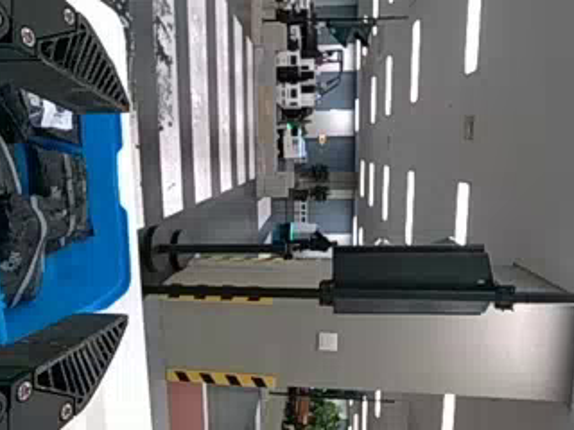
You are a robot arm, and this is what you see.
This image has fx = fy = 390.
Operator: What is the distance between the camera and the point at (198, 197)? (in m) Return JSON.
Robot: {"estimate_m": 3.56}
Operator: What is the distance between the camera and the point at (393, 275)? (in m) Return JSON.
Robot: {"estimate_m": 1.82}
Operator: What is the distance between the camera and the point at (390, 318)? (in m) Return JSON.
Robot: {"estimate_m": 2.57}
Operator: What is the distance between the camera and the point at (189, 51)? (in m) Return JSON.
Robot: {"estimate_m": 3.24}
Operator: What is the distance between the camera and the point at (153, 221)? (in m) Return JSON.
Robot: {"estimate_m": 2.58}
